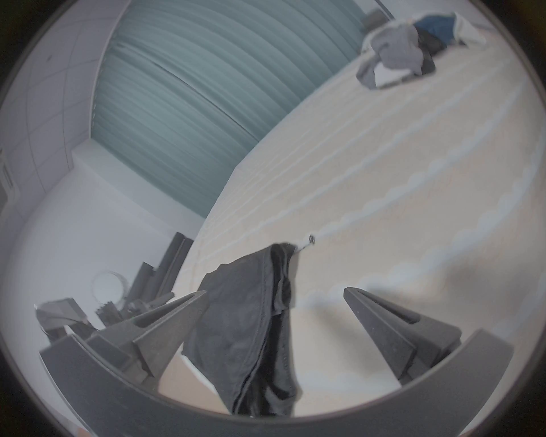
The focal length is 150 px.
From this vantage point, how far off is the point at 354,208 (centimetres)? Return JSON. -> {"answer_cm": 16}
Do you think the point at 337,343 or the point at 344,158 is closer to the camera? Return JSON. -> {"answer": "point at 337,343"}
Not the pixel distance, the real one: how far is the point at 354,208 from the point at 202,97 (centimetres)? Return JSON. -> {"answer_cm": 174}
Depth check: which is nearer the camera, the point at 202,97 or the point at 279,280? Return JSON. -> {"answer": "point at 279,280"}
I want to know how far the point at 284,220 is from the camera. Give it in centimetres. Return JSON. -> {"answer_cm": 25}
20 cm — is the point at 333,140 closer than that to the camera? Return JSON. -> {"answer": false}
